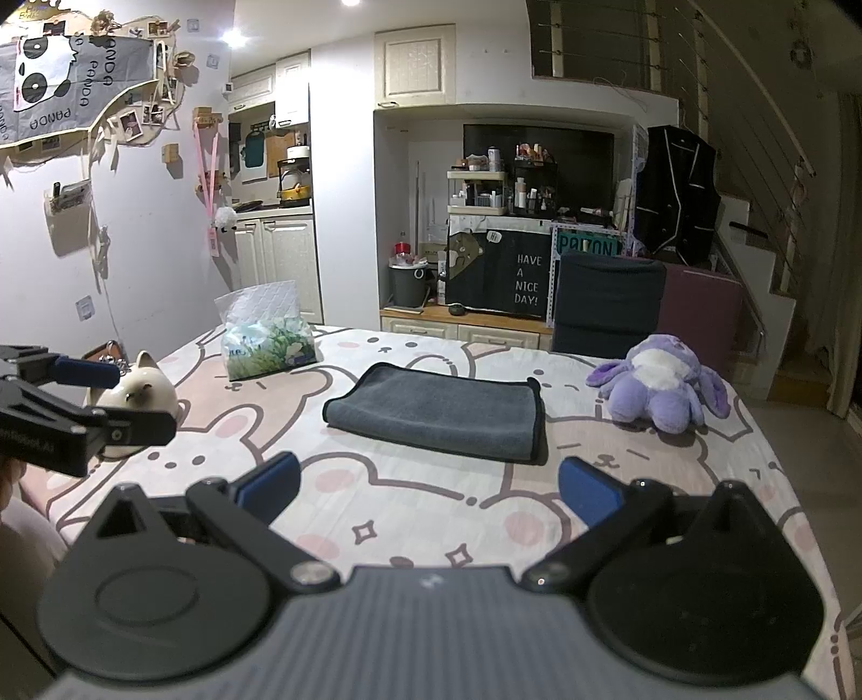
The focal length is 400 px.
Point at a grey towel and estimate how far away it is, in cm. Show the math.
Location: (393, 404)
Edges: (328, 400), (543, 422)
Apparent span = √((543 − 328)² + (422 − 400)²) = 216 px
True span ≈ 31.0 cm
Distance from the camera = focal length × true span ÷ apparent span = 400 × 31.0 ÷ 216 = 57.4 cm
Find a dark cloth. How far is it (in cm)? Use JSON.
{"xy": [678, 200], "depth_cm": 165.3}
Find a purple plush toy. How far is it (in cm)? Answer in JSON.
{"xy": [651, 385], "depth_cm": 53.9}
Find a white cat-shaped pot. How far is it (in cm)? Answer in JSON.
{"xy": [145, 387], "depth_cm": 50.0}
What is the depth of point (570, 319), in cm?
133.4
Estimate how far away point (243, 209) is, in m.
2.724
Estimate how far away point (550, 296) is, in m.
2.242
